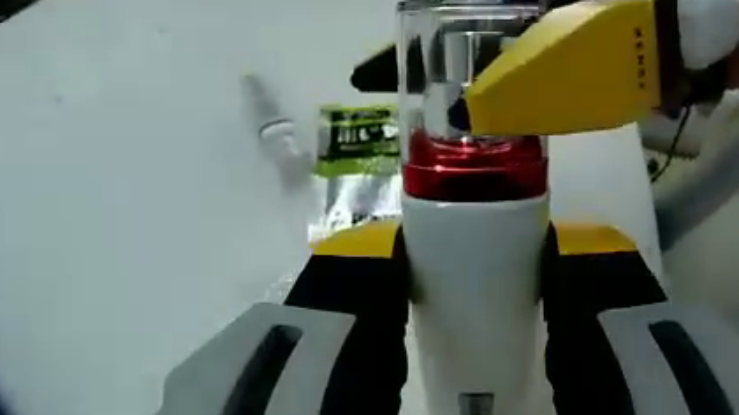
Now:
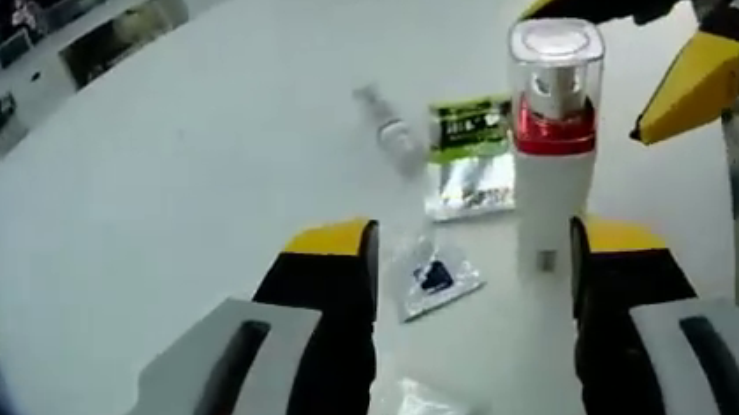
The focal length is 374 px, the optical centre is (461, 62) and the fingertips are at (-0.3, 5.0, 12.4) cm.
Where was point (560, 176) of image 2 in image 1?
[468, 216]
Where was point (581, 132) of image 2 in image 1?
[500, 162]
